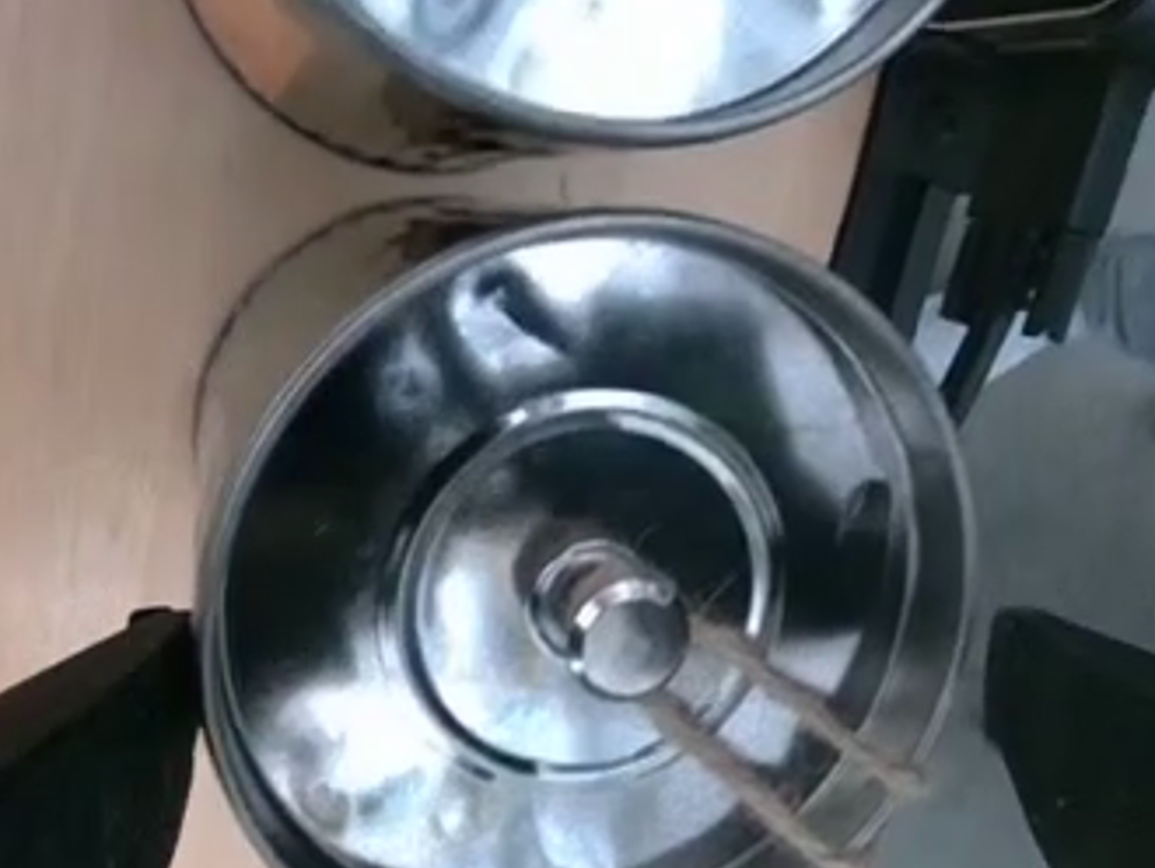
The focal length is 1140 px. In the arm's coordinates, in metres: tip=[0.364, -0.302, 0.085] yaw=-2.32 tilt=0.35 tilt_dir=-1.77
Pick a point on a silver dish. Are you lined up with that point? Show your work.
Silver dish: pixel (568, 603)
Where the gripper would land: (610, 670)
Offset right in the picture ≈ -0.006 m
Offset up in the picture ≈ 0.008 m
Picture right, in the arm's axes = (cos(yaw), sin(yaw)) = (cos(-2.32), sin(-2.32)) = (-0.681, -0.732)
Picture up, in the arm's axes = (-sin(yaw), cos(yaw)) = (0.732, -0.681)
Move = offset right × picture right + offset up × picture up = -0.006 × (-0.681, -0.732) + 0.008 × (0.732, -0.681) = (0.010, -0.001) m
New position = tip + move = (0.364, -0.302) + (0.010, -0.001) = (0.374, -0.303) m
Length of the move = √(0.010² + (-0.001)²) = 0.010 m
Lined up (within 0.02 m)? 0.010 < 0.02, so yes
